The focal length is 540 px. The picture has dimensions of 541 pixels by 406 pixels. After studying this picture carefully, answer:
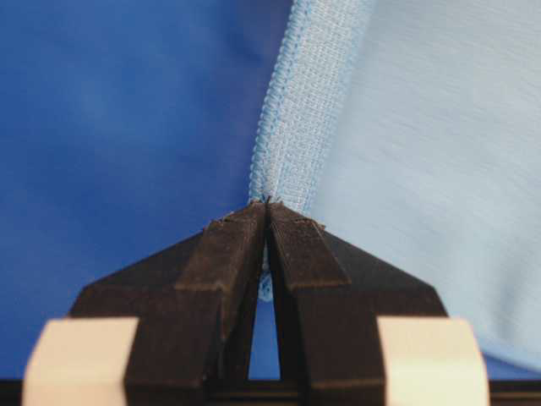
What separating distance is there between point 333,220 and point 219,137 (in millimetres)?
49

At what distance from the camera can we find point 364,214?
17.7cm

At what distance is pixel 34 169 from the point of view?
199mm

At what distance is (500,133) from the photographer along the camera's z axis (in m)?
0.18

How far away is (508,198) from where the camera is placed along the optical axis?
17.4cm

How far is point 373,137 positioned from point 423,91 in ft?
0.07

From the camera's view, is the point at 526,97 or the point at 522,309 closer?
the point at 522,309

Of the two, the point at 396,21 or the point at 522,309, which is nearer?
the point at 522,309

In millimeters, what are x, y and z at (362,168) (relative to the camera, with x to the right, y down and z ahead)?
(34, -10, 179)

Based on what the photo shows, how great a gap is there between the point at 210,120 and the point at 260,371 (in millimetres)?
87

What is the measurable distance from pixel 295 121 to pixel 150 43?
0.221ft

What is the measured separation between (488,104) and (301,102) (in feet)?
0.20

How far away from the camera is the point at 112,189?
7.57 inches

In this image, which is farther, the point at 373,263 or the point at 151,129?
the point at 151,129

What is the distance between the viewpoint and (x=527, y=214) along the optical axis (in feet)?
0.57

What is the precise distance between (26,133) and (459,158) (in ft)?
0.51

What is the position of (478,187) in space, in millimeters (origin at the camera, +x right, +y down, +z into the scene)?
(71, -4, 175)

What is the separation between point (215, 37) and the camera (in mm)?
193

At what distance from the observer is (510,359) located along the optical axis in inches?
3.48

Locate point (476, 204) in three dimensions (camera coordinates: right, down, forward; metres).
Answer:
(0.070, 0.002, 0.175)

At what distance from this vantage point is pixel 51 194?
19.7 cm
